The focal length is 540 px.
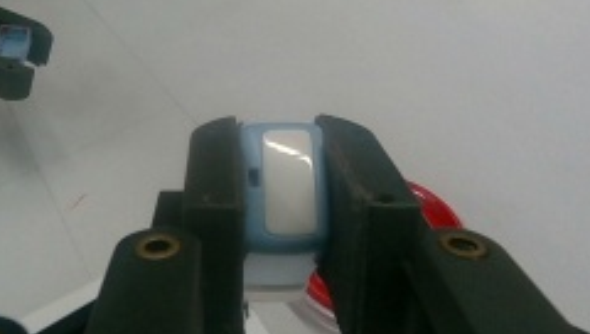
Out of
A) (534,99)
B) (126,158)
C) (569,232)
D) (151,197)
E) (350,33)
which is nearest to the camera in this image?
(569,232)

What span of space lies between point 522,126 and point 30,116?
11.53 inches

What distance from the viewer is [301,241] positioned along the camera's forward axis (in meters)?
0.088

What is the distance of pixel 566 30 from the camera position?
1.203 feet

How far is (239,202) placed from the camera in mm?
76

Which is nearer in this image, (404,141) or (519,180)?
(519,180)

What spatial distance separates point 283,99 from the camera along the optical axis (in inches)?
12.94

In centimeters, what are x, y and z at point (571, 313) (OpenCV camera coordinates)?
(10.8, 5.7, 22.8)

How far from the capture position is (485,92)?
32.6cm

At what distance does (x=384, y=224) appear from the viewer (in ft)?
0.248

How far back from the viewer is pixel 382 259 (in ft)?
0.253

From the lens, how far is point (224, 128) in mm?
96

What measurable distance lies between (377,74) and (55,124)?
205mm

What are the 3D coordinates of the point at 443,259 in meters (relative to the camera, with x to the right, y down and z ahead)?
(0.019, 0.012, 0.071)

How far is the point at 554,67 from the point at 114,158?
10.56 inches

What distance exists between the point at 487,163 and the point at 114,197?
0.194 m

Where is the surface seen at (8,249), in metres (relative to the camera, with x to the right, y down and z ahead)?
(-0.143, 0.041, 0.254)

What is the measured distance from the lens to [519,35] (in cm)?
36.5

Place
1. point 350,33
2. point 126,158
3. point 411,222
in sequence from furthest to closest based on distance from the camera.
point 350,33 > point 126,158 > point 411,222

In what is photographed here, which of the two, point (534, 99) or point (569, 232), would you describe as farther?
point (534, 99)

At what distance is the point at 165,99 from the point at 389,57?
0.484 ft

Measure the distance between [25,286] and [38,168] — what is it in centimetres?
8.0

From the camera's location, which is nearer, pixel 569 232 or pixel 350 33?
pixel 569 232
